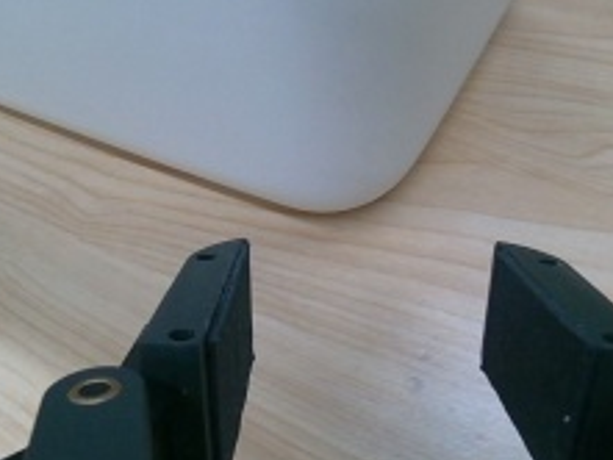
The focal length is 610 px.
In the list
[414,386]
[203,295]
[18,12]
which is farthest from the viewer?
[18,12]

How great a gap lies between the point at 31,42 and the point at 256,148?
8.6cm

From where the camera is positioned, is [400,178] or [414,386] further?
[400,178]

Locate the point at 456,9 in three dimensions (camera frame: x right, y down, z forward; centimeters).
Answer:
(4.2, -6.2, 17.4)

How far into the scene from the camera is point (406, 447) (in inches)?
6.21

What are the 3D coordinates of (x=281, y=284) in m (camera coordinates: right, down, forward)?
(-0.008, 0.018, 0.194)

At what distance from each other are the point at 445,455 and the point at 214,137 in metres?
0.114

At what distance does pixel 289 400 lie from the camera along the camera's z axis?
0.557 feet

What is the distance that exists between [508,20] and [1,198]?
0.718 feet

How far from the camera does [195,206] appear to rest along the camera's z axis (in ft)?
0.715

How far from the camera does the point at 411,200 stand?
0.682 feet

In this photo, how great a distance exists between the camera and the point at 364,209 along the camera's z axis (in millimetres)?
208

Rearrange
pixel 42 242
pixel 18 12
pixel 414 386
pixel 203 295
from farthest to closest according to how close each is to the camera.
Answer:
pixel 42 242, pixel 18 12, pixel 414 386, pixel 203 295

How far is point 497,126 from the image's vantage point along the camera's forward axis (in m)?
0.225

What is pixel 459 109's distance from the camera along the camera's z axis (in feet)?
0.763

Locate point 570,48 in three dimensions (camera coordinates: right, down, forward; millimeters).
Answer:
(107, -74, 247)

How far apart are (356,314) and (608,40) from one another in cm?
16.3

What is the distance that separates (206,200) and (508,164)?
108 millimetres

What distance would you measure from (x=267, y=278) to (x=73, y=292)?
6.5 centimetres

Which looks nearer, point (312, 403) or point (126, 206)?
point (312, 403)

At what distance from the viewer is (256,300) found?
0.627 ft

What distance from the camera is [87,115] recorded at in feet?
0.720
